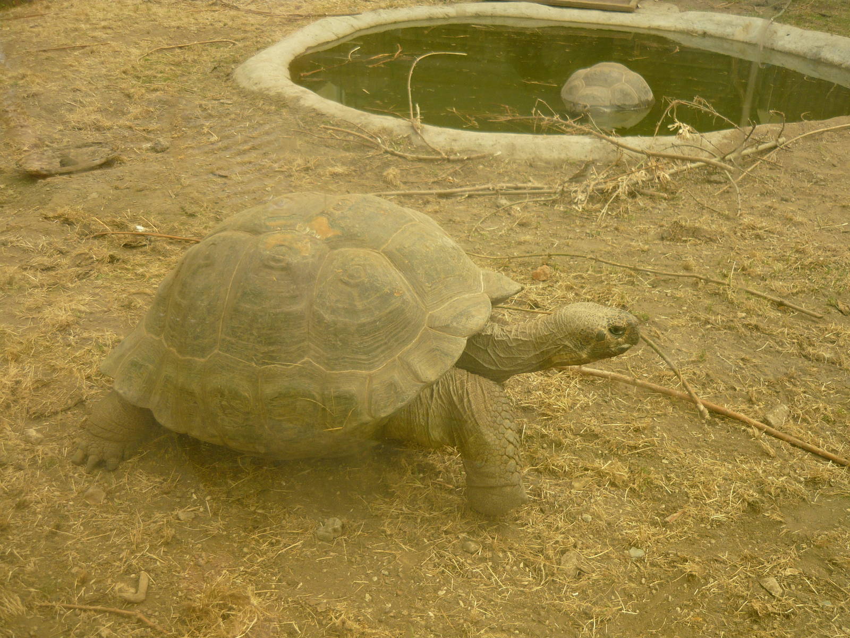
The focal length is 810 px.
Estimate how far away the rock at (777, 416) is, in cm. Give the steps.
Endpoints: (767, 424), (788, 407)
Real size ≈ 7.5 cm
Apparent size = √((788 − 767)² + (424 − 407)²) = 27 px
Depth = focal length × real size / apparent size = 810 × 7.5 / 27 = 225.0 cm
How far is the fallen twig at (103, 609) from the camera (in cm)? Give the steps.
Endpoints: (38, 604), (169, 632)
Real size ≈ 29.9 cm
Apparent size = √((169 − 38)² + (632 − 604)²) = 134 px
Depth = focal length × real size / apparent size = 810 × 29.9 / 134 = 180.7 cm
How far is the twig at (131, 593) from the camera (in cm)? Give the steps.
Endpoints: (116, 586), (148, 586)
Real size ≈ 7.4 cm
Apparent size = 148 − 116 = 32 px
Depth = focal length × real size / apparent size = 810 × 7.4 / 32 = 187.3 cm
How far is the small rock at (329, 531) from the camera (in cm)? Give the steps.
Endpoints: (316, 529), (343, 529)
Real size ≈ 6.2 cm
Apparent size = 343 − 316 = 27 px
Depth = focal length × real size / apparent size = 810 × 6.2 / 27 = 186.0 cm
